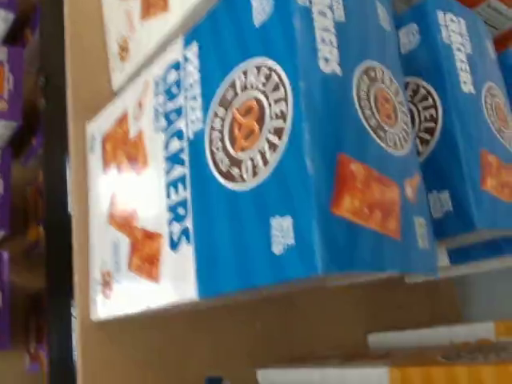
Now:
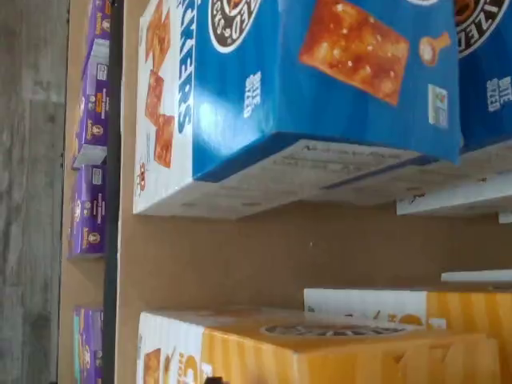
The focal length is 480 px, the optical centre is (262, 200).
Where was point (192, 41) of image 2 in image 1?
[184, 169]
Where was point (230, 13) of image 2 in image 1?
[235, 155]
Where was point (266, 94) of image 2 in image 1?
[301, 239]
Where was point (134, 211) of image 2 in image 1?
[93, 317]
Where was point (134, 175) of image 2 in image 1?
[90, 279]
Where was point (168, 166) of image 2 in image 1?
[155, 281]
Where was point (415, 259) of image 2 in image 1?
[346, 326]
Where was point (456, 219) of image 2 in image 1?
[372, 284]
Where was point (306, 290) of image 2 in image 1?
[261, 372]
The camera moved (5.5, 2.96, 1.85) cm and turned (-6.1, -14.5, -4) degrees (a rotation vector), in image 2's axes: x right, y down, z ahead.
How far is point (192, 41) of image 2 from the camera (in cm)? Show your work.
Same point in image 1: (184, 169)
Lens distortion: small
Corrected for the turn = (184, 169) rotated by (6.1, 14.5, 4) degrees = (310, 116)
Parallax in x = 310 - 192 = 118 px
Pixels from centre = 310 - 262 = 48 px
Depth = (focal length * move right - pixels from centre * move ahead) / parallax = (480 * 5.5 - 48 * 1.85) / 118 = (2640 - 88.8) / 118 = 2551.2 / 118 = 21.6 cm
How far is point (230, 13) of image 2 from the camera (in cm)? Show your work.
Same point in image 1: (235, 155)
Lens distortion: small
Corrected for the turn = (235, 155) rotated by (6.1, 14.5, 4) degrees = (364, 104)
Parallax in x = 364 - 230 = 134 px
Pixels from centre = 364 - 262 = 102 px
Depth = (focal length * move right - pixels from centre * move ahead) / parallax = (480 * 5.5 - 102 * 1.85) / 134 = (2640 - 188.7) / 134 = 2451.3 / 134 = 18.3 cm
